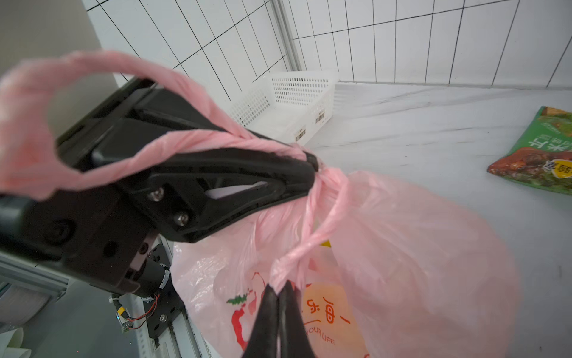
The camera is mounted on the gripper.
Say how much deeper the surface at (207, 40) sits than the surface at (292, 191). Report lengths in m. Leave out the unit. 0.513
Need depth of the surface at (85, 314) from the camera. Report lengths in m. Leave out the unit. 0.457
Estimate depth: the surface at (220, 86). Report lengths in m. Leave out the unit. 0.680
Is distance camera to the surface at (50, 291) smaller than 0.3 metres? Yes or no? No.
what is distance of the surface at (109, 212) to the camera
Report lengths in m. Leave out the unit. 0.075
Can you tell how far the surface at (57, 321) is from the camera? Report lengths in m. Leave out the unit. 0.477
